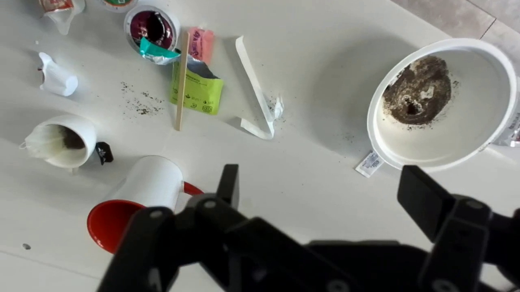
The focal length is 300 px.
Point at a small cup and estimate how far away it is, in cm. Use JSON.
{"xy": [87, 130], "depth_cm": 36.1}
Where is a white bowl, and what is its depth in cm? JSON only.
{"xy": [375, 122], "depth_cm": 33.1}
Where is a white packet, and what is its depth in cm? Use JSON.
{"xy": [253, 81], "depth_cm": 36.0}
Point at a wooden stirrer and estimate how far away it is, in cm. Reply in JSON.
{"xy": [181, 93], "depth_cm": 34.7}
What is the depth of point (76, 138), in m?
0.386
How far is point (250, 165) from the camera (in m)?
0.419
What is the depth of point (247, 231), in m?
0.091
